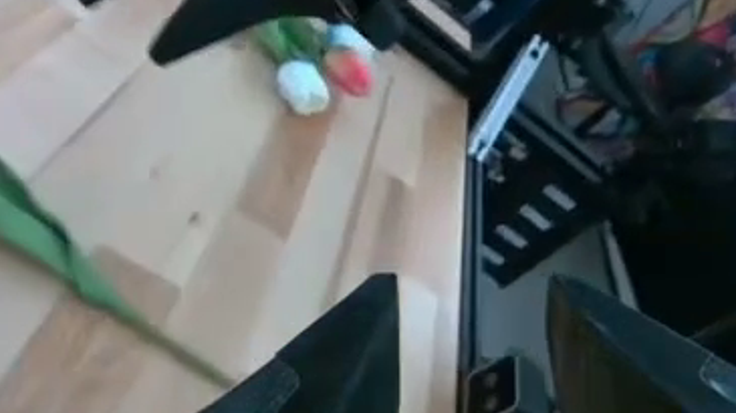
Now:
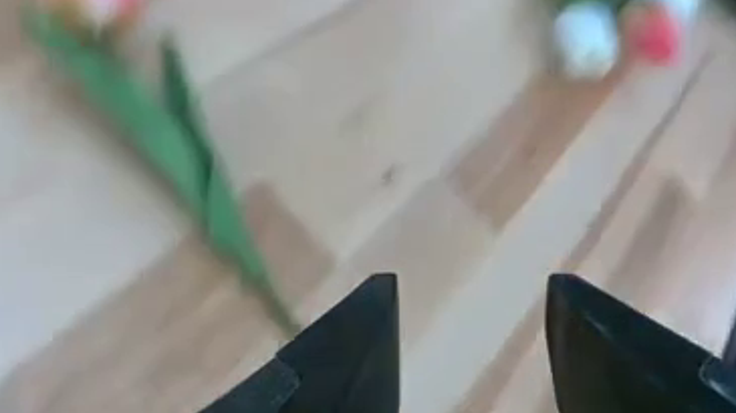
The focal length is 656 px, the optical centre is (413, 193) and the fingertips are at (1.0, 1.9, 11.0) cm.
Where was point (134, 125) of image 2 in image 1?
out of view
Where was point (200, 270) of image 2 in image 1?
[79, 318]
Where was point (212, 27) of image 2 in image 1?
[15, 128]
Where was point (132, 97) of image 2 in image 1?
out of view
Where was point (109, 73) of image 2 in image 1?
out of view
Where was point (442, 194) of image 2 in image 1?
[238, 220]
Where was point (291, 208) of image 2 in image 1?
[132, 259]
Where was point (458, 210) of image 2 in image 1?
[253, 229]
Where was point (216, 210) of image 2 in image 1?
[80, 272]
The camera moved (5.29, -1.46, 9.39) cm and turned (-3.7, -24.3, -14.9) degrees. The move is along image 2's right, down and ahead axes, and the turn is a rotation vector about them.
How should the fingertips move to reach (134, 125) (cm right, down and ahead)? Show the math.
Same point in image 1: out of view, so can't triangulate
Depth ≈ 22.9 cm
Right of the camera = (x - centre x) · depth / focal length = (134 - 413) · 22.9 / 656 = -9.7 cm
Down from the camera = (y - centre y) · depth / focal length = (125 - 193) · 22.9 / 656 = -2.4 cm
From the fingertips = (right, down, depth) - fingertips = (-9.7, -2.4, 22.9) - (1.0, 1.9, 11.0) = (-10.7, -4.3, 11.9) cm
Between the fingers? no
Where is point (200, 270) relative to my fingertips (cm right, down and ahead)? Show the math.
Same point in image 1: (79, 318)
Lens distortion: small
With the camera's turn undone = (79, 318) rotated by (3.7, 24.3, 14.9) degrees = (368, 217)
Parallax in x = 368 - 200 = 168 px
Pixels from centre = 368 - 413 = -45 px
Depth = (focal length · move right - pixels from centre · move ahead) / parallax = (656 · 5.29 - (-45) · 9.39) / 168 = (3470.24 - (-422.55)) / 168 = 3892.79 / 168 = 23.2 cm
Right of the camera = (x - centre x) · depth / focal length = (200 - 413) · 23.2 / 656 = -7.5 cm
Down from the camera = (y - centre y) · depth / focal length = (270 - 193) · 23.2 / 656 = 2.7 cm
From the fingertips = (right, down, depth) - fingertips = (-7.5, 2.7, 23.2) - (1.0, 1.9, 11.0) = (-8.5, 0.8, 12.2) cm
Between the fingers? no
